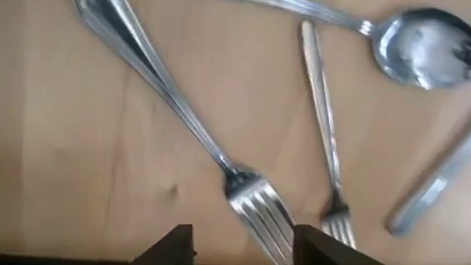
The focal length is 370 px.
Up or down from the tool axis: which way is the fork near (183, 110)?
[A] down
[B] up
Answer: [B]
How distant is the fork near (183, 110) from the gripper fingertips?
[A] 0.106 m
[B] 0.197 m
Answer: [A]
